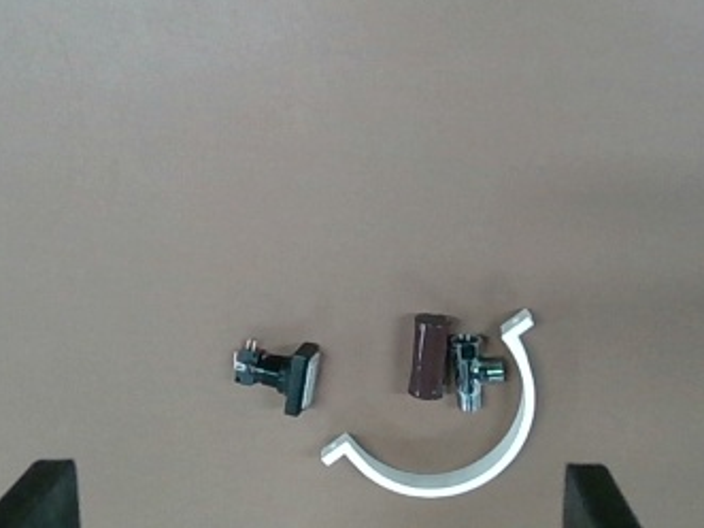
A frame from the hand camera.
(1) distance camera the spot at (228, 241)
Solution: In this image, the depth of the spot at (228, 241) is roughly 65.0 centimeters.
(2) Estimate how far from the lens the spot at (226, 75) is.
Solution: From the lens, the spot at (226, 75) is about 62.0 centimeters away.
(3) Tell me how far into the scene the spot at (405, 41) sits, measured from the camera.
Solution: The z-distance from the camera to the spot at (405, 41) is 60.5 centimeters.
